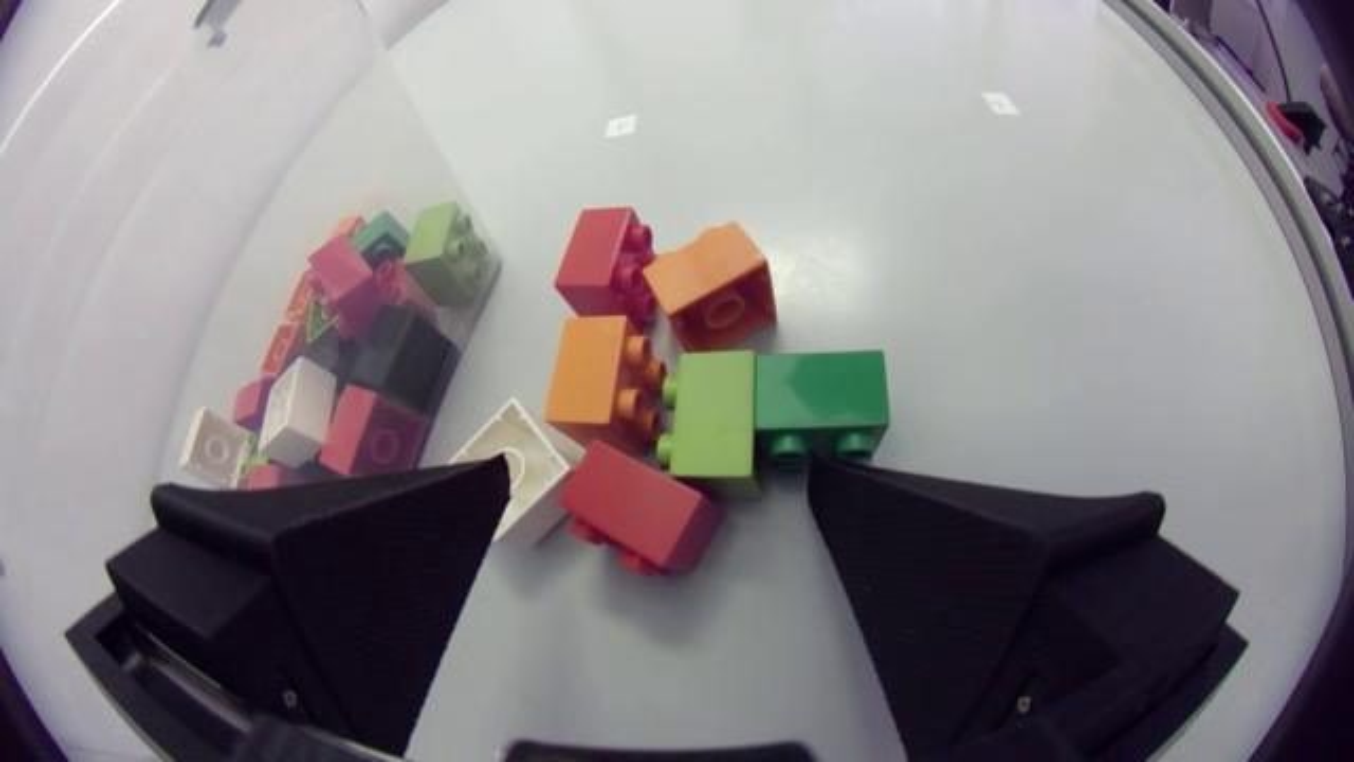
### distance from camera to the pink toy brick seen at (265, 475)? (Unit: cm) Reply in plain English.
About 9.8 centimetres.

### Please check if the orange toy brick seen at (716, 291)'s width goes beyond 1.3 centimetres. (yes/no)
Yes.

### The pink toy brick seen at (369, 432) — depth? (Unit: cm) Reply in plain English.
The depth is 13.9 centimetres.

